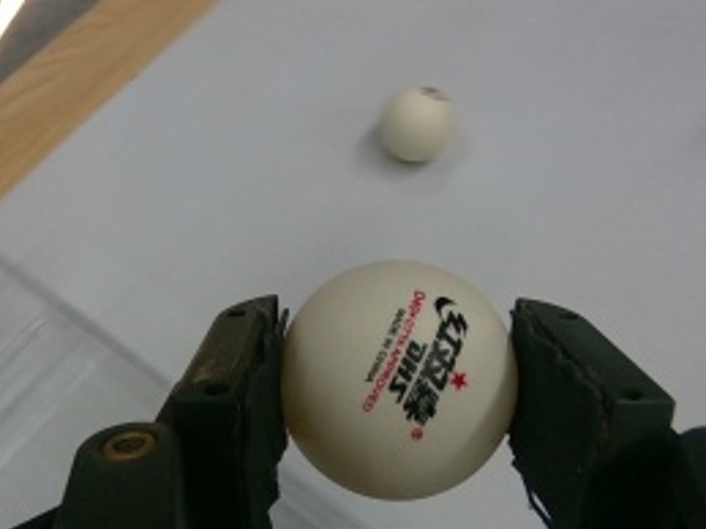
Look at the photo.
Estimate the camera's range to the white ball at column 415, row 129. The white ball at column 415, row 129 sits about 31.0 cm away.
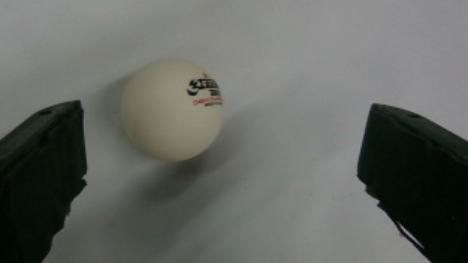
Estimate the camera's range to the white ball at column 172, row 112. The white ball at column 172, row 112 sits about 11.0 cm away.
